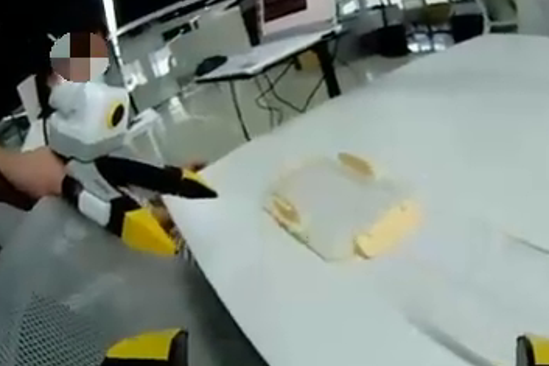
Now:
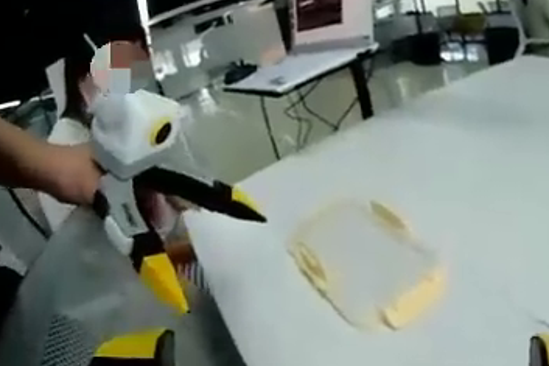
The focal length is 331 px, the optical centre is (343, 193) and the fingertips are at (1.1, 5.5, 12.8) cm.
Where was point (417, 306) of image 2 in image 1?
[390, 236]
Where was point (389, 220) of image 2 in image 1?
[359, 168]
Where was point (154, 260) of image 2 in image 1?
[136, 214]
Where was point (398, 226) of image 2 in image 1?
[368, 173]
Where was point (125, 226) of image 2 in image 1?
[100, 194]
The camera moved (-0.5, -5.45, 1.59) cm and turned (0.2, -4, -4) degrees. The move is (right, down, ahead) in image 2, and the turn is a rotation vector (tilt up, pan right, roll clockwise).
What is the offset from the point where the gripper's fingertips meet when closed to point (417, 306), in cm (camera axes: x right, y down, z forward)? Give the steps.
In image 1: (390, 236)
Lens distortion: too large to triangulate
Depth by eye ≈ 26.7 cm
Right of the camera ≈ 6.2 cm
Down from the camera ≈ 9.6 cm
From the fingertips = (right, down, depth) - fingertips = (6.2, 9.6, 26.7) - (1.1, 5.5, 12.8) = (5.1, 4.1, 13.9) cm
Would closing now pinch that exact spot? no
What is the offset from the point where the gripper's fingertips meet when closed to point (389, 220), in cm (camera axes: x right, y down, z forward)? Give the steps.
In image 1: (359, 168)
Lens distortion: small
Corrected for the turn = (359, 168) rotated by (-0.2, 4, 4) degrees = (384, 171)
Shift in y = 171 - 220 = -49 px
Pixels from centre = 171 - 193 = -22 px
Depth = (focal length × move down - pixels from centre × move ahead) / shift = (331 × (-5.45) - (-22) × 1.59) / (-49) = (-1803.95 - (-34.98)) / (-49) = -1768.97 / (-49) = 36.1 cm
Right of the camera = (x - centre x) × depth / focal length = (389 - 343) × 36.1 / 331 = 5.0 cm
Down from the camera = (y - centre y) × depth / focal length = (220 - 193) × 36.1 / 331 = 2.9 cm
From the fingertips = (right, down, depth) - fingertips = (5.0, 2.9, 36.1) - (1.1, 5.5, 12.8) = (3.9, -2.6, 23.3) cm
Would closing now pinch that exact spot? no
